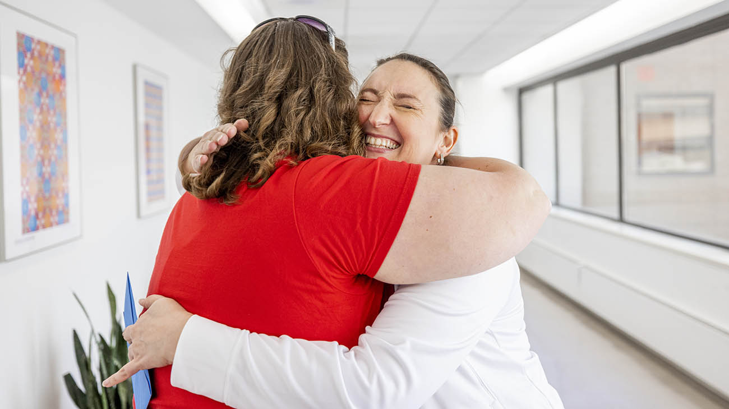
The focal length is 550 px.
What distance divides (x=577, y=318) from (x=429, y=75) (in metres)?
4.63

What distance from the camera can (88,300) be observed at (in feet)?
10.6

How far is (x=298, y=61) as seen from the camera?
1037mm

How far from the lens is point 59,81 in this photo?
2818mm

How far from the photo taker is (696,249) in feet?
13.4

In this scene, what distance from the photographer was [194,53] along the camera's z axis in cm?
545

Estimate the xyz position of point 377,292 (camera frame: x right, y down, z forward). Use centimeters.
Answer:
(2, 16, 100)

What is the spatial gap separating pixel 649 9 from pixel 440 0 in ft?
5.44

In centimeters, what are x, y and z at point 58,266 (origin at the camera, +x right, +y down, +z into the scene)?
(-159, 32, 285)

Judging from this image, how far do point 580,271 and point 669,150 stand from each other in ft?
5.54

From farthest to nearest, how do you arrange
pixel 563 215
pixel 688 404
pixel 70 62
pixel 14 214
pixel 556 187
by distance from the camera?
pixel 556 187, pixel 563 215, pixel 688 404, pixel 70 62, pixel 14 214

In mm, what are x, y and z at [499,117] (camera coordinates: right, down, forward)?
(2217, -1429, 9016)

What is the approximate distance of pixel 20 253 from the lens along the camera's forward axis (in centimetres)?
243

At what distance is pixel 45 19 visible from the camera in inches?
107

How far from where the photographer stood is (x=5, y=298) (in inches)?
93.7

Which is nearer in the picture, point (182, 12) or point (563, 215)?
point (182, 12)

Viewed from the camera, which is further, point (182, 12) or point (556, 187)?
point (556, 187)

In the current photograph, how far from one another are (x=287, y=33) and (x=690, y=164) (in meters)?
5.75

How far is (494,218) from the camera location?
2.94ft

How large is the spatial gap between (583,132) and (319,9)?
4280 mm

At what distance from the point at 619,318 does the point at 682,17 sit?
2.48 m

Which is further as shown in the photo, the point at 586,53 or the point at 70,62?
the point at 586,53

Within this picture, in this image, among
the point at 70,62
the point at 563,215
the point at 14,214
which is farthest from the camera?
the point at 563,215
